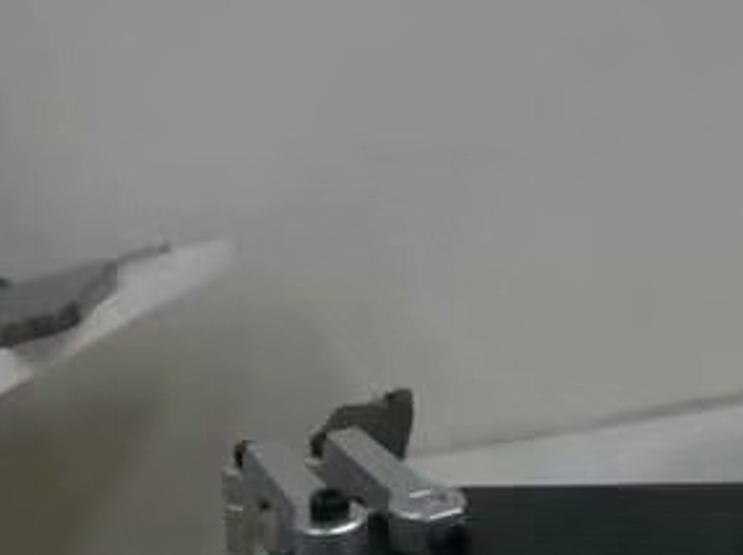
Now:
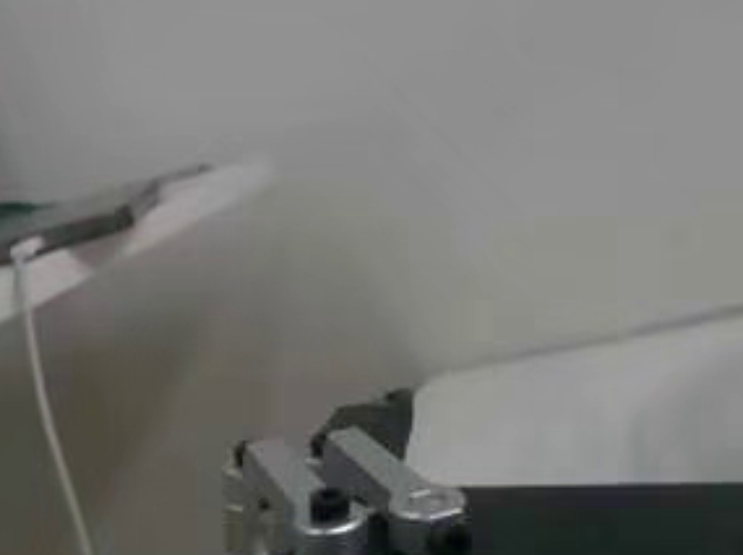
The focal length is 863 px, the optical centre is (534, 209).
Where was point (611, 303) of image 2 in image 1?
[572, 393]
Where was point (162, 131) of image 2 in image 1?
[127, 205]
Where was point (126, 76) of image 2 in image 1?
[94, 149]
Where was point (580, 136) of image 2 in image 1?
[545, 225]
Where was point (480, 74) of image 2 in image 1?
[448, 160]
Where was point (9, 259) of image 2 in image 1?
out of view
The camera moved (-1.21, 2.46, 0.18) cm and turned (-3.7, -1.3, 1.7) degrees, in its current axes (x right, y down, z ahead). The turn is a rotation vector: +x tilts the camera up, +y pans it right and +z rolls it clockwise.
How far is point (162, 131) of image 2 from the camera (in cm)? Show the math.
Match in image 1: (127, 205)
Lens distortion: small
Without the rotation = (127, 205) rotated by (3.7, 1.3, -1.7) degrees = (149, 161)
Shift in y = 161 − 131 = 30 px
Pixels from centre = 161 − 209 = -48 px
Depth = (focal length × move down − pixels from centre × move ahead) / shift = (863 × 2.46 − (-48) × 0.18) / 30 = (2122.98 − (-8.64)) / 30 = 2131.62 / 30 = 71.1 cm
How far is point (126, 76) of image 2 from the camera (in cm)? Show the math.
Match in image 1: (94, 149)
Lens distortion: small
Without the rotation = (94, 149) rotated by (3.7, 1.3, -1.7) degrees = (113, 106)
Shift in y = 106 − 76 = 30 px
Pixels from centre = 106 − 209 = -103 px
Depth = (focal length × move down − pixels from centre × move ahead) / shift = (863 × 2.46 − (-103) × 0.18) / 30 = (2122.98 − (-18.54)) / 30 = 2141.52 / 30 = 71.4 cm
